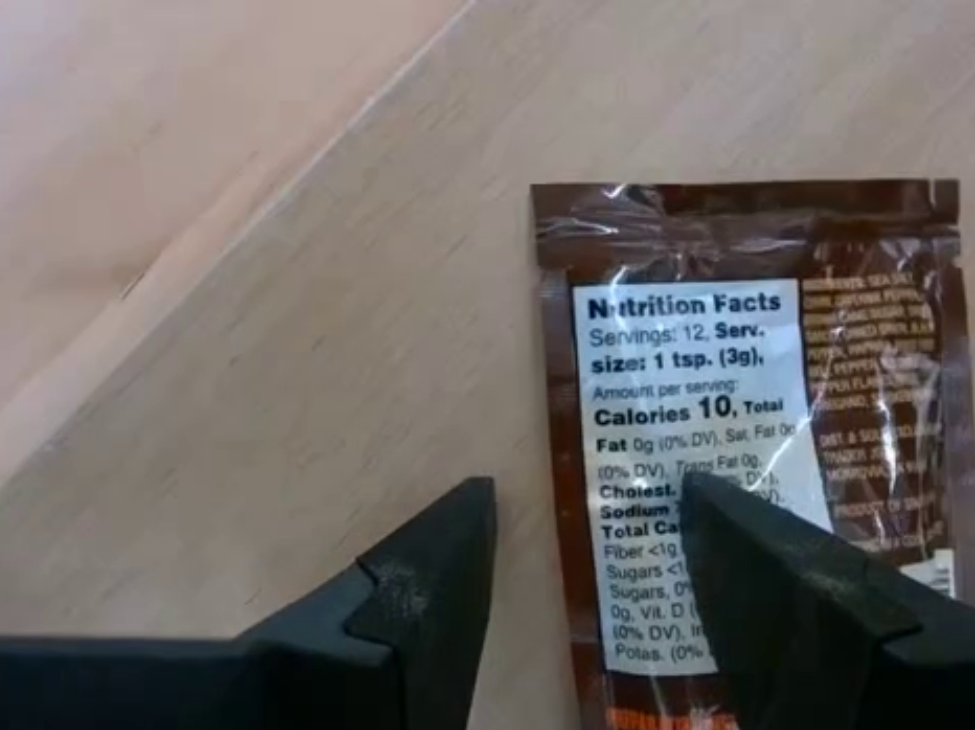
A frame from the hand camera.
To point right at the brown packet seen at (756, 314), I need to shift 1.1 in right and 1.1 in up.
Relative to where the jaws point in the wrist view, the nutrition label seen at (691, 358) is 0.9 in up.
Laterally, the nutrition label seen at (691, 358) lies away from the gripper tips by 0.7 in right.
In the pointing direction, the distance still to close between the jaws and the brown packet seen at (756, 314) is 0.3 in.
